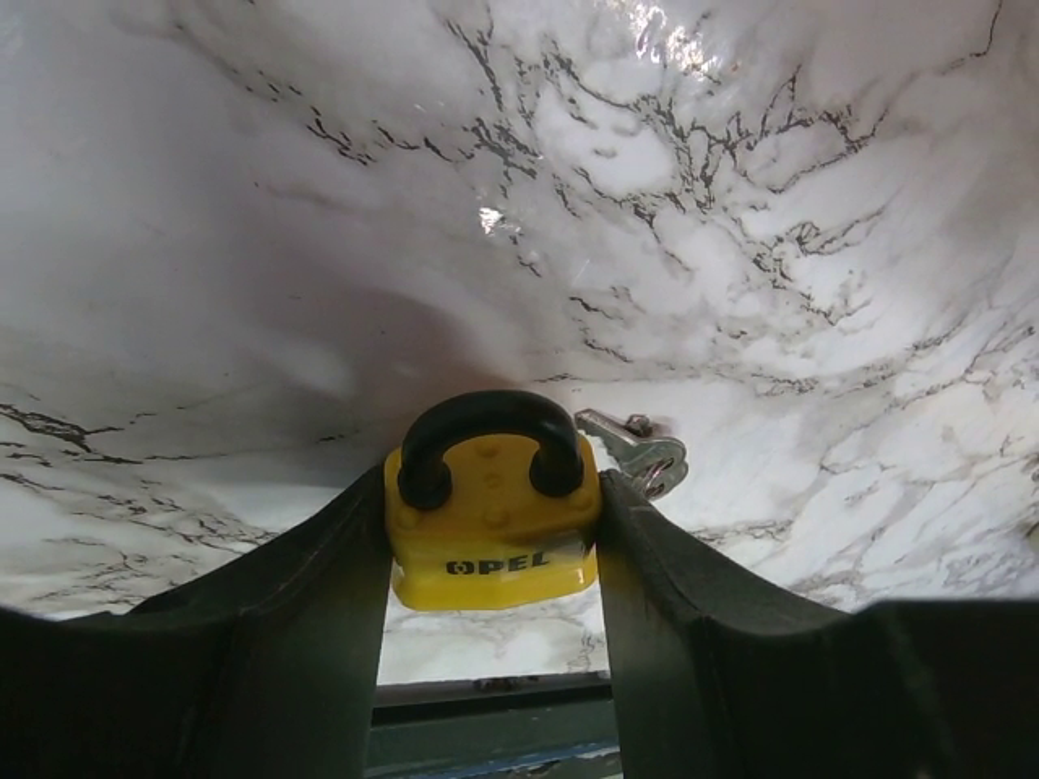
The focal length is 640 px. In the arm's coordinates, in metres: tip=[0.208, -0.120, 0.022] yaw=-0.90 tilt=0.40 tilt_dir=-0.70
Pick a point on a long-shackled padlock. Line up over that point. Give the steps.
Long-shackled padlock: at (492, 479)
Going straight down, the gripper lands at: (496, 477)
Gap right in the picture ≈ -0.004 m
Gap up in the picture ≈ 0.015 m
Picture right, in the arm's axes = (cos(yaw), sin(yaw)) = (cos(-0.90), sin(-0.90)) = (0.622, -0.783)
Picture up, in the arm's axes = (-sin(yaw), cos(yaw)) = (0.783, 0.622)
Move = gap right × picture right + gap up × picture up = -0.004 × (0.622, -0.783) + 0.015 × (0.783, 0.622) = (0.009, 0.012) m
New position = tip + move = (0.208, -0.120) + (0.009, 0.012) = (0.217, -0.108) m
Distance to move = √(0.009² + 0.012²) = 0.015 m
Lined up before moving (within 0.02 m)? 0.015 < 0.02, so yes
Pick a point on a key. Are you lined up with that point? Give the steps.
Key: at (651, 461)
Going straight down, the gripper lands at: (496, 477)
Gap right in the picture ≈ 0.049 m
Gap up in the picture ≈ -0.024 m (measured parallel to the ground, though from here the point appears above the landing spot)
Picture right, in the arm's axes = (cos(yaw), sin(yaw)) = (cos(-0.90), sin(-0.90)) = (0.622, -0.783)
Picture up, in the arm's axes = (-sin(yaw), cos(yaw)) = (0.783, 0.622)
Move = gap right × picture right + gap up × picture up = 0.049 × (0.622, -0.783) + (-0.024) × (0.783, 0.622) = (0.012, -0.053) m
New position = tip + move = (0.208, -0.120) + (0.012, -0.053) = (0.220, -0.173) m
Distance to move = √(0.012² + (-0.053)²) = 0.054 m
Lined up (within 0.02 m)? 0.054 ≥ 0.02, so no
